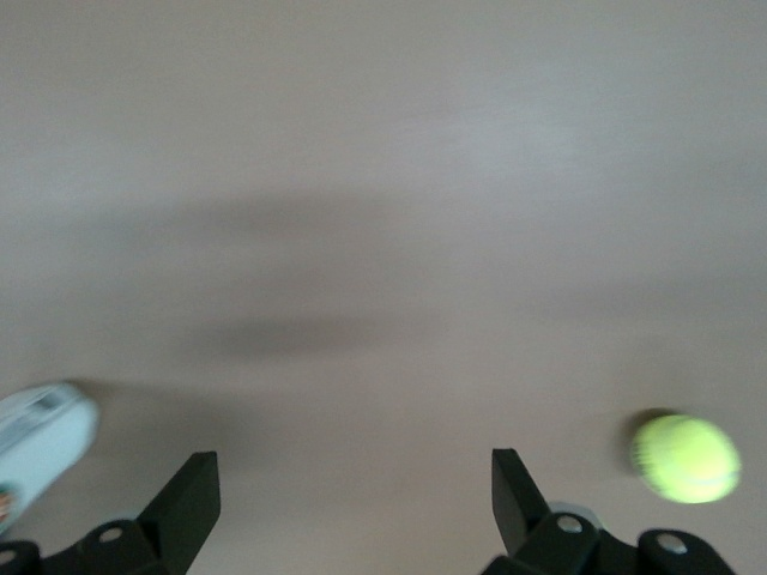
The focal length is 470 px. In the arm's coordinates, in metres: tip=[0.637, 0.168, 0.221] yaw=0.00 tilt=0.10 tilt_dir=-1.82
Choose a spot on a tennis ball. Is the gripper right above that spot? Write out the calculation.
Tennis ball: pixel (686, 458)
Spot straight below the gripper: (377, 304)
Gap right in the picture ≈ 0.241 m
Gap up in the picture ≈ -0.115 m
Picture right, in the arm's axes = (cos(yaw), sin(yaw)) = (cos(0.00), sin(0.00)) = (1.000, 0.000)
Picture up, in the arm's axes = (-sin(yaw), cos(yaw)) = (0.000, 1.000)
Move = gap right × picture right + gap up × picture up = 0.241 × (1.000, 0.000) + (-0.115) × (0.000, 1.000) = (0.241, -0.115) m
Target = tip + move = (0.637, 0.168) + (0.241, -0.115) = (0.878, 0.053) m
Length of the move = √(0.241² + (-0.115)²) = 0.267 m
Lined up (within 0.02 m)? 0.267 ≥ 0.02, so no
